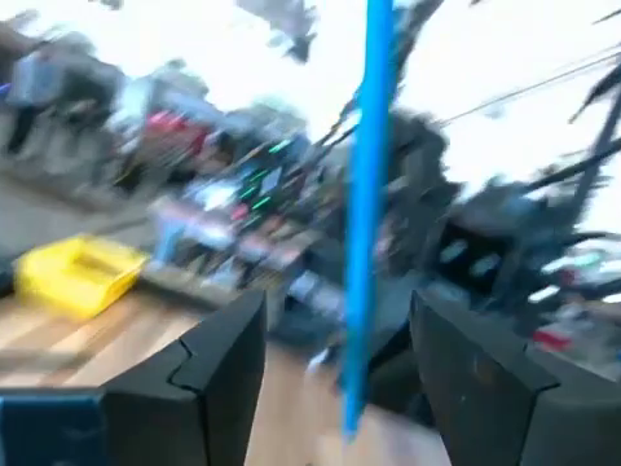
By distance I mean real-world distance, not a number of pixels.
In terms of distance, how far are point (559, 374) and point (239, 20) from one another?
5.096 meters

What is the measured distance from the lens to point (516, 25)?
3137mm

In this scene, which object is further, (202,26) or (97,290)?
(202,26)

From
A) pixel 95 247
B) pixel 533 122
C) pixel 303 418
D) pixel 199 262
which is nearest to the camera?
pixel 303 418

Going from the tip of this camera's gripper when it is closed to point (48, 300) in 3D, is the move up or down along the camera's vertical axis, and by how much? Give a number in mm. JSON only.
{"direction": "down", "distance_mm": 67}

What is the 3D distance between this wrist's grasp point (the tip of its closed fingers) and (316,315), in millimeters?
595

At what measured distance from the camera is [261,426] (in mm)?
449

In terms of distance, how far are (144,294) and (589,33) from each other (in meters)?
3.657

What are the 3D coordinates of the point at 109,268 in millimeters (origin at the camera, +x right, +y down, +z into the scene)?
(-317, 56, 654)

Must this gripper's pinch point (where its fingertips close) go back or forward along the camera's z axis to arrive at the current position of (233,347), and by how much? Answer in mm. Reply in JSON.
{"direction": "back", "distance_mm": 37}

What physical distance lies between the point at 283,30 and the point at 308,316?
4.305 meters

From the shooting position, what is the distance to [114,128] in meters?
4.897

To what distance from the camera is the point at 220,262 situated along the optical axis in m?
2.470

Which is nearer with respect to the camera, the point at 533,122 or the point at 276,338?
the point at 276,338

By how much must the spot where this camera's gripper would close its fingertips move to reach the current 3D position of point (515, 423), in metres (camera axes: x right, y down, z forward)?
(0.022, 0.009, -0.047)

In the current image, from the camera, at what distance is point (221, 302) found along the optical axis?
71.9 centimetres

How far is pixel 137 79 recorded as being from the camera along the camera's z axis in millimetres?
4744

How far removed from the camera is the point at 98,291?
1.732 feet

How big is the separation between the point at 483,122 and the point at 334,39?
73.44 inches

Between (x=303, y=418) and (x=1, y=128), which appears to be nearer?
(x=303, y=418)

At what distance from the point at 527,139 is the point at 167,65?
3759 millimetres

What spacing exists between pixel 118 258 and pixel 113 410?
2.272 feet

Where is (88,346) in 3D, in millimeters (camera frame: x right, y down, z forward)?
(-254, 130, 474)

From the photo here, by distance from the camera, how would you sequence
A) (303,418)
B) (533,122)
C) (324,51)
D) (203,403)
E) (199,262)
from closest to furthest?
(203,403) → (303,418) → (199,262) → (533,122) → (324,51)

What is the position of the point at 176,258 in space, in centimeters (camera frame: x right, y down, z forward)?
(-58.2, 11.0, 181.6)

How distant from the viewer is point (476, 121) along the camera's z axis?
3.367 meters

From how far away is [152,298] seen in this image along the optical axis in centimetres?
67.4
